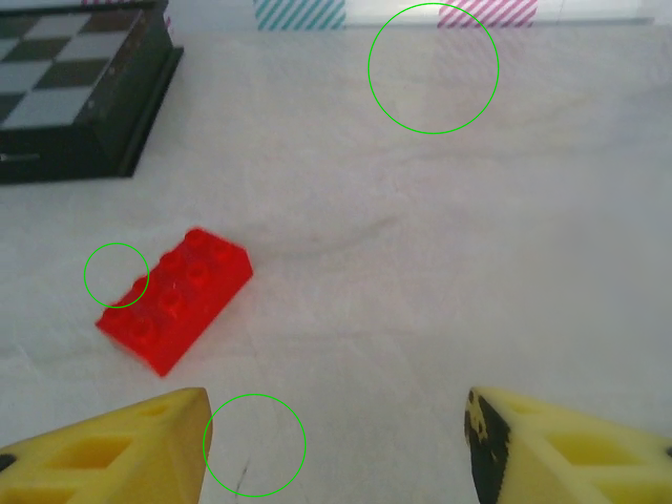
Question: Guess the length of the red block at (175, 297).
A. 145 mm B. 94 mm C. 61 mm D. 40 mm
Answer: C

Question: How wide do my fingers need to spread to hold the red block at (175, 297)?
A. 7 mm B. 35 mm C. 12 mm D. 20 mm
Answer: B

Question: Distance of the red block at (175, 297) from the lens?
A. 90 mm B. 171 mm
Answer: B

